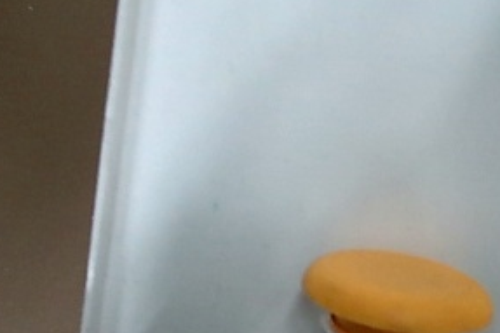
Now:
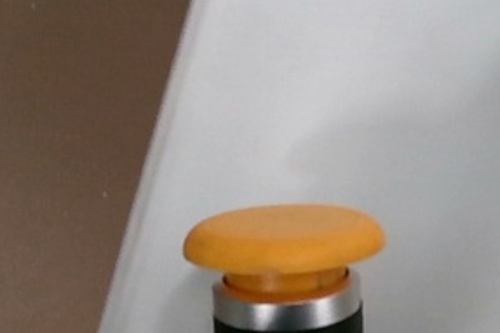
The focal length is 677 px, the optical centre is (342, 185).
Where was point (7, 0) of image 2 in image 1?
[8, 12]
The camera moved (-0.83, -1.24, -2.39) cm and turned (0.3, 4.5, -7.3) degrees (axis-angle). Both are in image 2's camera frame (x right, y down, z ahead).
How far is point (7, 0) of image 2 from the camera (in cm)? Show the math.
Same point in image 1: (8, 12)
Lens distortion: small
With the camera's turn undone = (8, 12) rotated by (-0.3, -4.5, 7.3) degrees = (-34, -38)
Shift in x = -34 − 7 = -41 px
Pixels from centre = -34 − 342 = -376 px
Depth = (focal length × move right − pixels from centre × move ahead) ÷ shift = (677 × (-0.83) − (-376) × (-2.39)) ÷ (-41) = (-561.91 − 898.64) ÷ (-41) = -1460.55 ÷ (-41) = 35.6 cm
